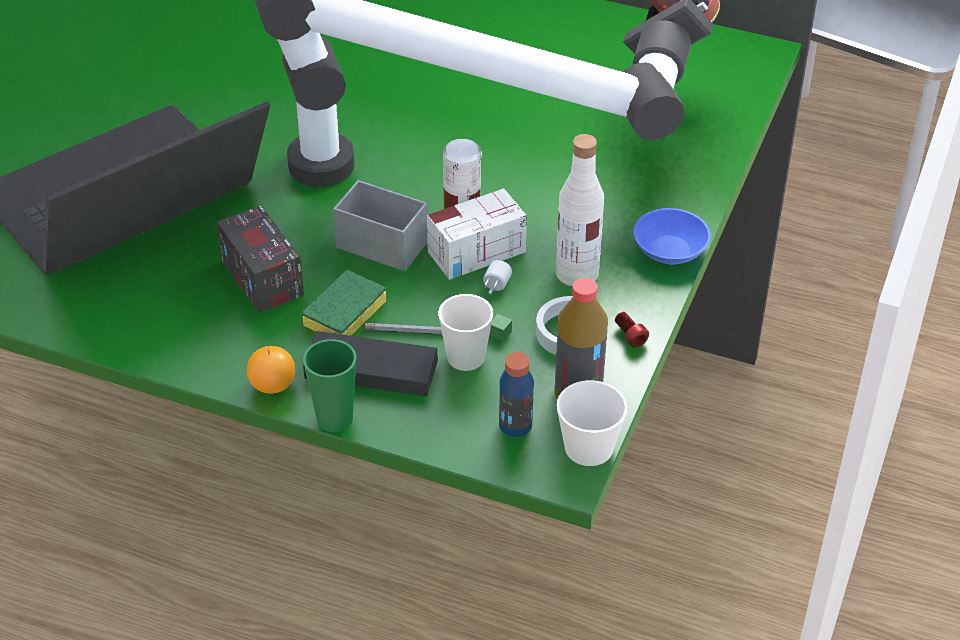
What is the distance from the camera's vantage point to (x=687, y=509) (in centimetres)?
300.1

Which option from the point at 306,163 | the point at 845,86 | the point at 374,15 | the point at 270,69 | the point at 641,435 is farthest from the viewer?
the point at 845,86

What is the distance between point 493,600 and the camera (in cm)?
285.9

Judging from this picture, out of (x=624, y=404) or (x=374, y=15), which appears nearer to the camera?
(x=624, y=404)

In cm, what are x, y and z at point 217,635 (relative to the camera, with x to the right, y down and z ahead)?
(-43.7, 52.5, 280.7)

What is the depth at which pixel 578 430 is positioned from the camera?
2033 millimetres

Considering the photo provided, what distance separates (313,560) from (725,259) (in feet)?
3.046

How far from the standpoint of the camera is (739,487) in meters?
3.038

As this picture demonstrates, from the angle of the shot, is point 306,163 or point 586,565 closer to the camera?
point 306,163

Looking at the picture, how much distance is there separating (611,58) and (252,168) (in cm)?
63.5

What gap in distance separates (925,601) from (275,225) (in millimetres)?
1323

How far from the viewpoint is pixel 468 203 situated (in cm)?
234.2

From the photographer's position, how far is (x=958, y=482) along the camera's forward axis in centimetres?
304.7

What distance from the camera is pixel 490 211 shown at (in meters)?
2.330

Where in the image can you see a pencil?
(402,328)

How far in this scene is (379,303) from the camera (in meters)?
2.286

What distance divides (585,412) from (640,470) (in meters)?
0.977

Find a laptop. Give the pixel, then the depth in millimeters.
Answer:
[126, 186], 2246 millimeters

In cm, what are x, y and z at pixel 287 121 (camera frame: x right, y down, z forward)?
(-29.5, -30.5, 258.6)
